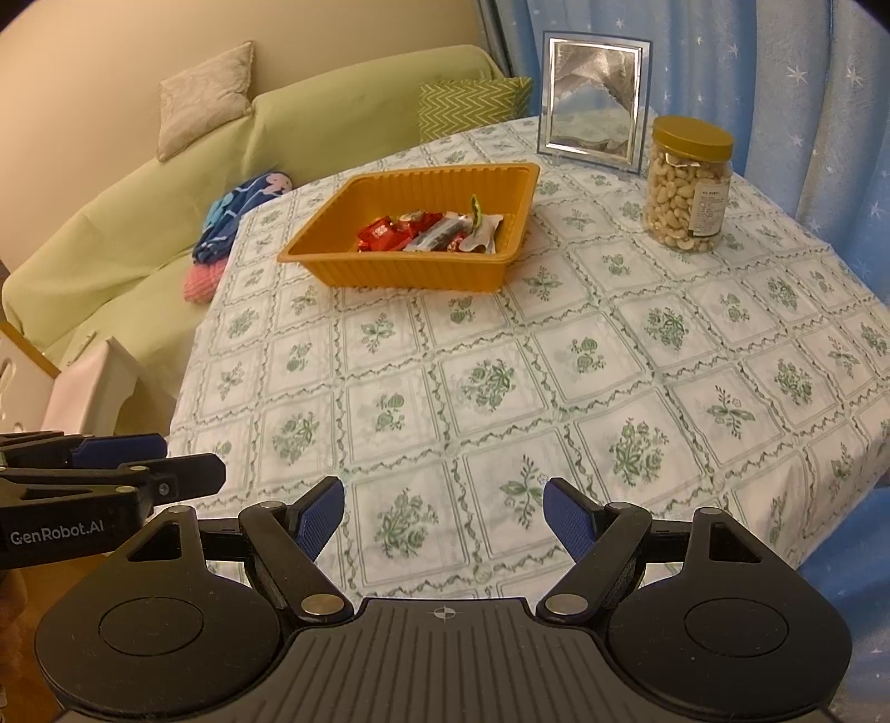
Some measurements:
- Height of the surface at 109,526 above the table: 192 mm
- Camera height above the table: 273 mm
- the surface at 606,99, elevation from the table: 113 mm
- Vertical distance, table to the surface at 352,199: 42 mm
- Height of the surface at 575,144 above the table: 36 mm
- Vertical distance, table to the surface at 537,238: 0 mm
